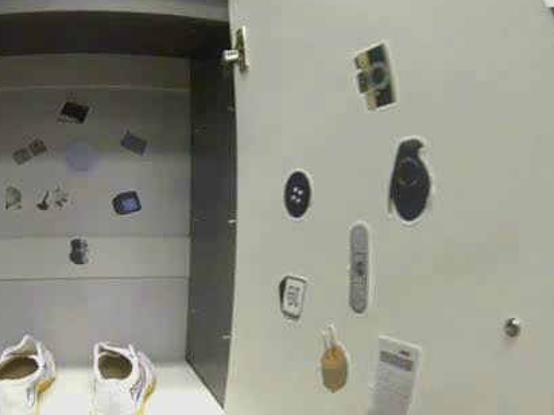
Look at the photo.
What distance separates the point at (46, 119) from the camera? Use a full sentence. The distance from the camera to the point at (46, 119) comes out to 25.5 inches.
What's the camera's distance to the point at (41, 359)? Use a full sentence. Along the camera's viewing axis, the point at (41, 359) is 18.4 inches out.
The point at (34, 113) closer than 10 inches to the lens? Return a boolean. False
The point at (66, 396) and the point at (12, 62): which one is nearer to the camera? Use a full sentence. Of the two, the point at (66, 396) and the point at (12, 62), the one nearest the camera is the point at (66, 396).
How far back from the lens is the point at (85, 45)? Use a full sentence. In this image, the depth of the point at (85, 45) is roughly 23.8 inches.
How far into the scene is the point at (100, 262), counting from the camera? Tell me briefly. The scene depth at the point at (100, 262) is 25.8 inches.
